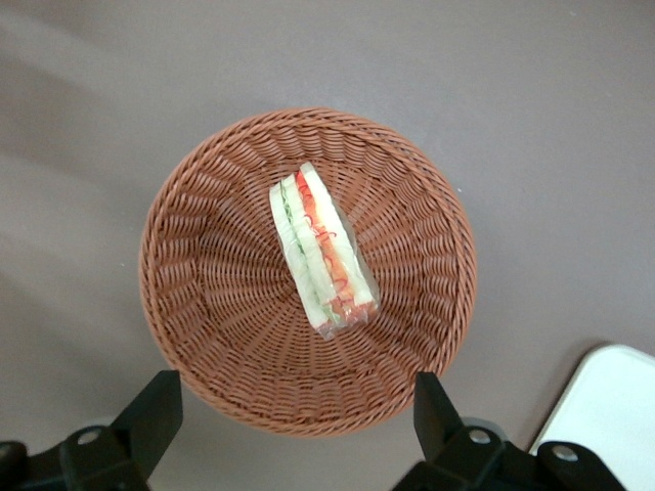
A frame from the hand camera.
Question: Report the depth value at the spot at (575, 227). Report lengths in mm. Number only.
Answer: 385

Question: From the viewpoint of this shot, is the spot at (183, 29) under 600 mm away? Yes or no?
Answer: Yes.

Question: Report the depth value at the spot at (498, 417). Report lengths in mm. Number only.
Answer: 419

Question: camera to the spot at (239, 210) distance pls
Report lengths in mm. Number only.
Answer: 377

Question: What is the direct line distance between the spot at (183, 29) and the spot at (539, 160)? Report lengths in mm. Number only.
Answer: 354

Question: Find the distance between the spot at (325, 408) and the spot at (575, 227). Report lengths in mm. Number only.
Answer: 298

